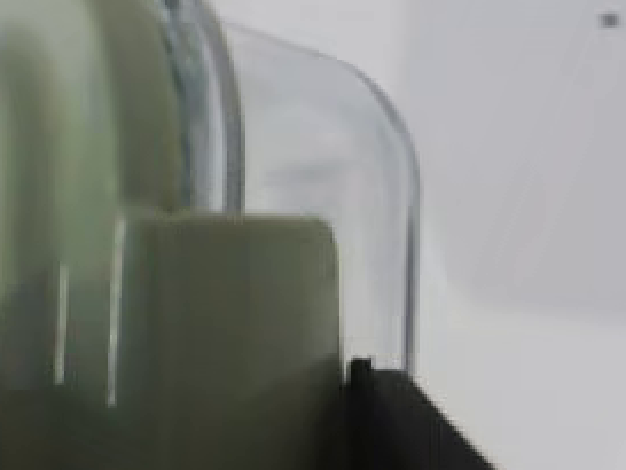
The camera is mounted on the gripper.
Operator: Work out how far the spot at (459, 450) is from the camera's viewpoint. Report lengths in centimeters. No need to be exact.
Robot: Estimated at 10 cm.
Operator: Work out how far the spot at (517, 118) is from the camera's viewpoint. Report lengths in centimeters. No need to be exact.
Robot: Estimated at 28 cm.
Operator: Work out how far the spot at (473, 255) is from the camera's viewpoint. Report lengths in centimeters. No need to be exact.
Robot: Estimated at 29 cm.
